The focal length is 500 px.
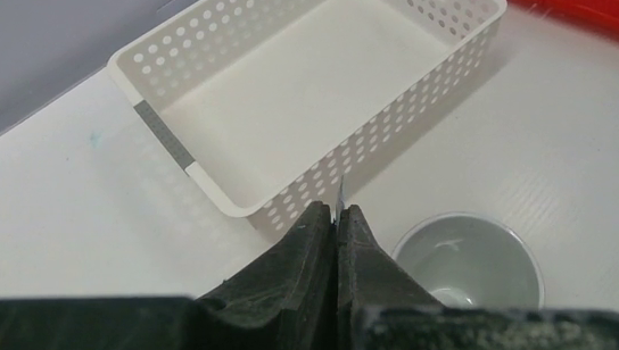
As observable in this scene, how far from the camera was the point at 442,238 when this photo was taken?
28.1 centimetres

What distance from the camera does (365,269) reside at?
9.2 cm

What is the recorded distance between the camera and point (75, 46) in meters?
0.546

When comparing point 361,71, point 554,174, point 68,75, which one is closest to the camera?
point 554,174

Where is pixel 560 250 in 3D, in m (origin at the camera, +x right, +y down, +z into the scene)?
(0.200, 0.060, 0.377)

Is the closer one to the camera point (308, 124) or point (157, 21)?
point (308, 124)

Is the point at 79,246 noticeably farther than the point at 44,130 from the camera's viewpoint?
No

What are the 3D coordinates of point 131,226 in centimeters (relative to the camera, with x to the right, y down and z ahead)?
(-15.5, 4.5, 45.0)

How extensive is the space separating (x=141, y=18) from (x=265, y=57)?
0.548 feet

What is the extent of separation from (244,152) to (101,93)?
181 mm

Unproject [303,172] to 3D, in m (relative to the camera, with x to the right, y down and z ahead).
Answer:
(-0.003, -0.002, 0.355)

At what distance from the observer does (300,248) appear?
105 millimetres

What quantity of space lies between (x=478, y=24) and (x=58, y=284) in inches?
16.94

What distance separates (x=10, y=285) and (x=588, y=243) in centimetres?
47.9

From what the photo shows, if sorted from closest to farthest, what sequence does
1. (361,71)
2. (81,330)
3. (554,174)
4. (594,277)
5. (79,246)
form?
(81,330), (594,277), (554,174), (79,246), (361,71)

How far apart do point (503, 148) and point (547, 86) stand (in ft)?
0.279

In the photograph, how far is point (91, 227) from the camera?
45.6cm

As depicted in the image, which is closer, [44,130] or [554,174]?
[554,174]

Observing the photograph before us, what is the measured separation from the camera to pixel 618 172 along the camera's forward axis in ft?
1.312

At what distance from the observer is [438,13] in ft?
1.556

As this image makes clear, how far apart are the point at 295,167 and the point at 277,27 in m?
0.171

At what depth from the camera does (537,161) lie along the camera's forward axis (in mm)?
416

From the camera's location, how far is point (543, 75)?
1.504 feet
